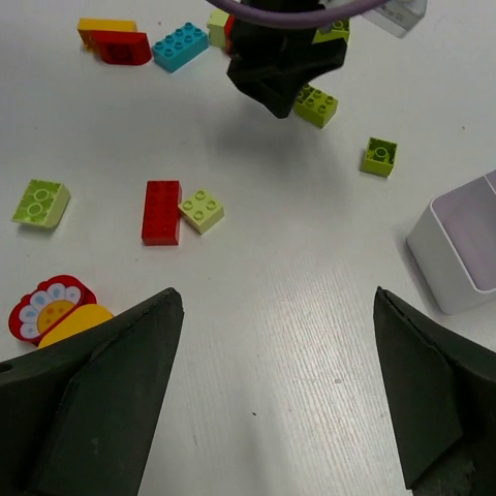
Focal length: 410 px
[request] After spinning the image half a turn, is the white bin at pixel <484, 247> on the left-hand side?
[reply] yes
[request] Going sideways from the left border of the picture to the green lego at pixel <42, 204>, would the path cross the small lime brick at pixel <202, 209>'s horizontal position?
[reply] no
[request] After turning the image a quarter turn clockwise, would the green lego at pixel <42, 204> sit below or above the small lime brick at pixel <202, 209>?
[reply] above
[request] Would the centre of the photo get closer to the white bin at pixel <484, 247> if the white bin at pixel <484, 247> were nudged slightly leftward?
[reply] yes
